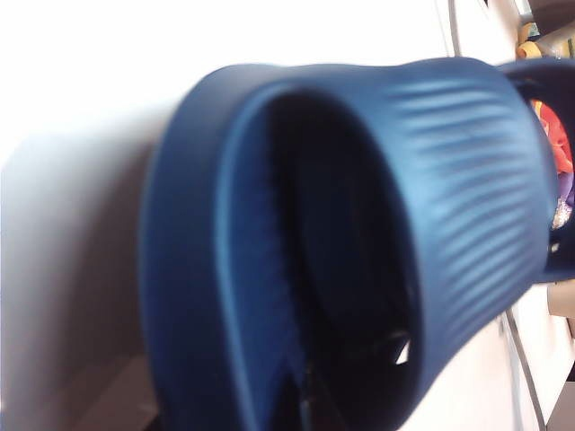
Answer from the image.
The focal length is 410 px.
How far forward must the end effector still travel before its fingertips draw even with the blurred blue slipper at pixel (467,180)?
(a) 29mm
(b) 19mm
(a)
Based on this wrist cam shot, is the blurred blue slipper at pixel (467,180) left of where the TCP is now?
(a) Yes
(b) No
(b)
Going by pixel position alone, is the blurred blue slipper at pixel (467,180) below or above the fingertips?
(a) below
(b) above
(b)
